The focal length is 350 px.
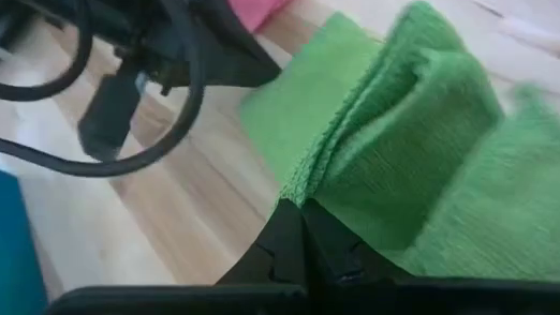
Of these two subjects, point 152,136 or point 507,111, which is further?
point 152,136

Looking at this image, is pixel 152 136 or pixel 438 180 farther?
pixel 152 136

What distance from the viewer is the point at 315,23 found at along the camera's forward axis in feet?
0.827

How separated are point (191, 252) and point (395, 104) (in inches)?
6.86

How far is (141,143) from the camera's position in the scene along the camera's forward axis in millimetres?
288

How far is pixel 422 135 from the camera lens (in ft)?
0.505

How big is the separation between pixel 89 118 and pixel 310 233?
12.2 centimetres

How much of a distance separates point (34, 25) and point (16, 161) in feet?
0.567

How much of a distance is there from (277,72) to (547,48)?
0.492ft

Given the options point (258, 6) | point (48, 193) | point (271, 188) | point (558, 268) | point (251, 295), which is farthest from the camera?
point (48, 193)

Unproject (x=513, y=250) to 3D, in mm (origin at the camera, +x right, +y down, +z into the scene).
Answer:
(109, 44, 170)

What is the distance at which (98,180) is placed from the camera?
0.296 meters

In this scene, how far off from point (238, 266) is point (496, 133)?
0.566 ft

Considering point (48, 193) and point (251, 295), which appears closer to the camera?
point (251, 295)

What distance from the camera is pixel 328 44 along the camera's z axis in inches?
9.42

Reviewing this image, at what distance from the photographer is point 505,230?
0.568ft

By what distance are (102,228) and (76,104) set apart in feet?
0.441

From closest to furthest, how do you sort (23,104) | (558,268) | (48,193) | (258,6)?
(558,268) < (258,6) < (48,193) < (23,104)

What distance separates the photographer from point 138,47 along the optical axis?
180mm

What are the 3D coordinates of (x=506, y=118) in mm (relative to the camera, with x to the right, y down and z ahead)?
(119, -21, 190)

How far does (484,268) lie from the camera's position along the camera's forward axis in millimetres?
170

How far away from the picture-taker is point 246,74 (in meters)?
0.218

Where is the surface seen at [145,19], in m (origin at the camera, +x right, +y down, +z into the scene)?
(-0.070, -0.071, 0.175)
